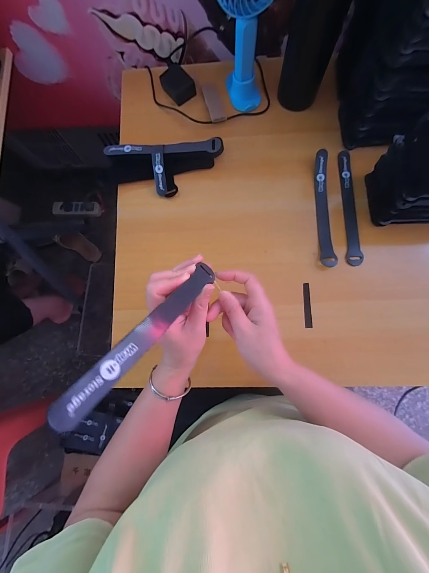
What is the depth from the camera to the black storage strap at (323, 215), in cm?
39.2
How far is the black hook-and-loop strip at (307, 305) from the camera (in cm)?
37.4
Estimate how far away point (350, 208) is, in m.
0.39
